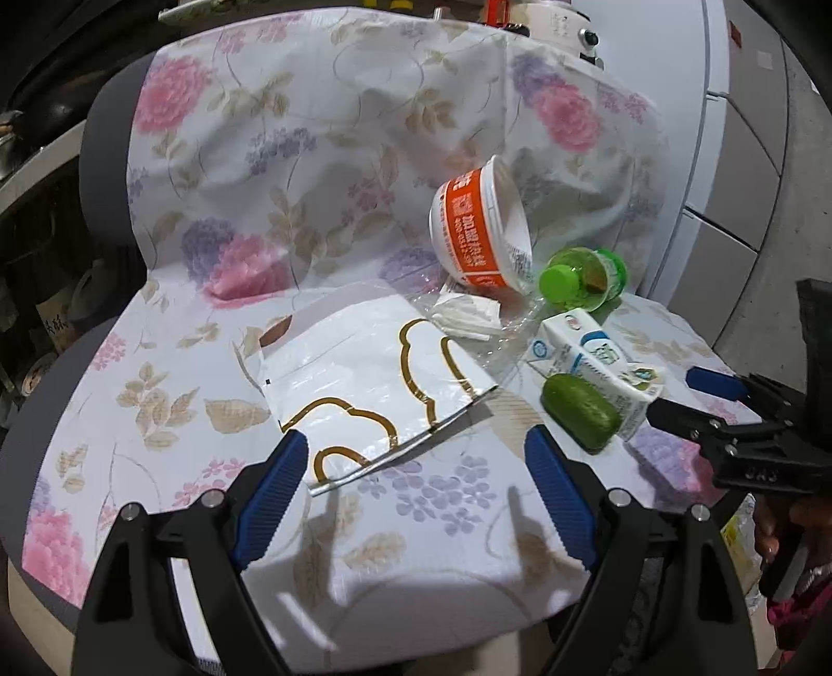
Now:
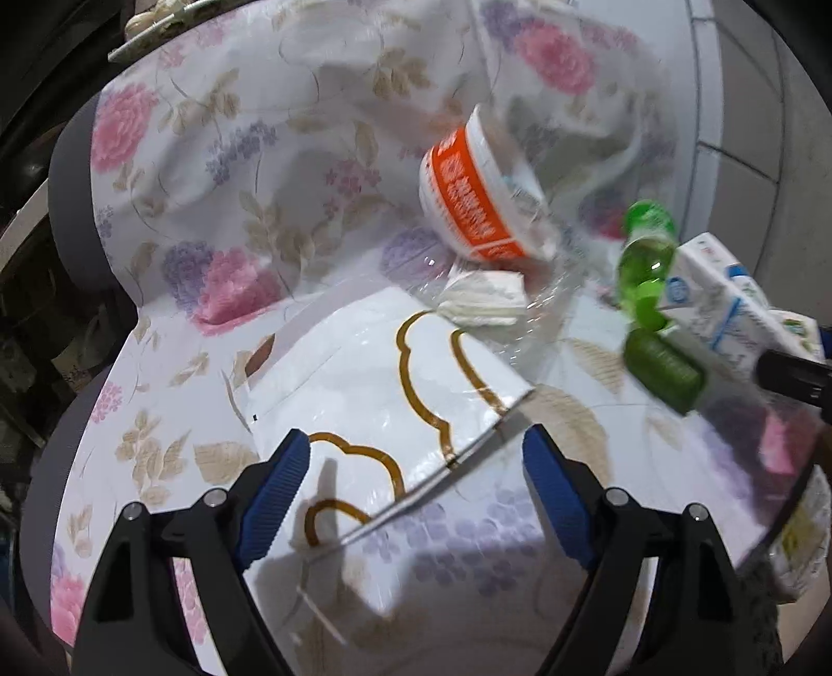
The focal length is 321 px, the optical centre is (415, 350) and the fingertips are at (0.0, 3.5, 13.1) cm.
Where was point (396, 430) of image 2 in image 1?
[394, 401]
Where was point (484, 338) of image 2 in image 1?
[464, 346]
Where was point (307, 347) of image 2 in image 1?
[321, 331]
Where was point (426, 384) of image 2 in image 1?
[420, 371]
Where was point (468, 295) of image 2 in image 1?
[456, 311]
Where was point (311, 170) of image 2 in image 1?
[338, 181]
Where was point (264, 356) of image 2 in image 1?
[280, 333]
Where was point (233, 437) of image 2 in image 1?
[244, 396]
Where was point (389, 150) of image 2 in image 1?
[407, 177]
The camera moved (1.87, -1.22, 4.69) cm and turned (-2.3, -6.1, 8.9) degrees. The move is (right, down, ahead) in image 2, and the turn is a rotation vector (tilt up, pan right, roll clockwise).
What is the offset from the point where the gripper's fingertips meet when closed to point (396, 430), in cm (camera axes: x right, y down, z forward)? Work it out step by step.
In image 1: (394, 401)
Lens distortion: small
Corrected for the turn = (394, 401) rotated by (2.3, 6.1, -8.9) degrees = (435, 388)
Shift in y = 388 − 430 = -42 px
Pixels from centre = 388 − 350 = 38 px
Depth = (focal length × move down − pixels from centre × move ahead) / shift = (321 × (-1.22) − 38 × 4.69) / (-42) = (-391.62 − 178.22) / (-42) = -569.84 / (-42) = 13.6 cm
Right of the camera = (x − centre x) × depth / focal length = (396 − 415) × 13.6 / 321 = -0.8 cm
Down from the camera = (y − centre y) × depth / focal length = (430 − 350) × 13.6 / 321 = 3.4 cm
Offset = (right, down, depth) − fingertips = (-0.8, 3.4, 13.6) − (0.0, 3.5, 13.1) = (-0.8, -0.1, 0.5) cm
Between the fingers? maybe
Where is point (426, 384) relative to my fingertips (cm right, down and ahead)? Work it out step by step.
In image 1: (420, 371)
Lens distortion: small
Corrected for the turn = (420, 371) rotated by (2.3, 6.1, -8.9) degrees = (456, 355)
Shift in x = 456 − 426 = 30 px
Pixels from centre = 456 − 415 = 41 px
Depth = (focal length × move right − pixels from centre × move ahead) / shift = (321 × 1.87 − 41 × 4.69) / 30 = (600.27 − 192.29) / 30 = 407.98 / 30 = 13.6 cm
Right of the camera = (x − centre x) × depth / focal length = (426 − 415) × 13.6 / 321 = 0.5 cm
Down from the camera = (y − centre y) × depth / focal length = (384 − 350) × 13.6 / 321 = 1.4 cm
Offset = (right, down, depth) − fingertips = (0.5, 1.4, 13.6) − (0.0, 3.5, 13.1) = (0.5, -2.1, 0.5) cm
Between the fingers? maybe
